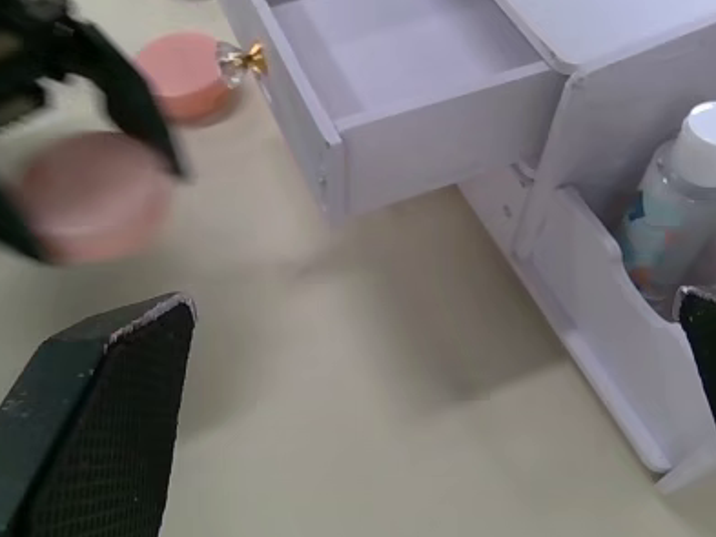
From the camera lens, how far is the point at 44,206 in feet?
0.797

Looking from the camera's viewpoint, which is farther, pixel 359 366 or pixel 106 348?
pixel 359 366

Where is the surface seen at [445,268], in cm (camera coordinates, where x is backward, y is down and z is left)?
(-33.3, 0.0, -4.1)

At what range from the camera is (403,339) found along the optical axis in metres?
0.313

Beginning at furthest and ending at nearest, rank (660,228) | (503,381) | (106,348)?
(503,381) → (660,228) → (106,348)

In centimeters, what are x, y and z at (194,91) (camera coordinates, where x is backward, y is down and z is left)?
(-37.2, -9.2, 8.5)

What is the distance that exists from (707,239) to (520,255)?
84mm

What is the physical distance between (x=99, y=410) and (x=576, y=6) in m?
0.233

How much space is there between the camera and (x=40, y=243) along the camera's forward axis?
238mm

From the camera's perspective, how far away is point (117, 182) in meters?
0.252

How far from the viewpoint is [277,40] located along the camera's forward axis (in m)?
0.252

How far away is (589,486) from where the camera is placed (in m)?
0.280

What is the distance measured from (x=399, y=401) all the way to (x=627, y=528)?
10.0 centimetres

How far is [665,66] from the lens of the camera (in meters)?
0.243

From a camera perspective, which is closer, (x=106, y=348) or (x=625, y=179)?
(x=106, y=348)

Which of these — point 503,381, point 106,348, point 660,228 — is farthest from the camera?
point 503,381

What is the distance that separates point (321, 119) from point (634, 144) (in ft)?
0.416

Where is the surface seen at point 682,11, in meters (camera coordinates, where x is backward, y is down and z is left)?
(-0.247, -0.091, -0.115)

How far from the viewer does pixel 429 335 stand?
0.314 meters

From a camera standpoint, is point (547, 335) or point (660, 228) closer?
point (660, 228)

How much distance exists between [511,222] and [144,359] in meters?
0.244

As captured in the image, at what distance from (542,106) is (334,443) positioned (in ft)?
0.499

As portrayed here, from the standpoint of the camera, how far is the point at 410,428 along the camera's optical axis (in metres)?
0.292
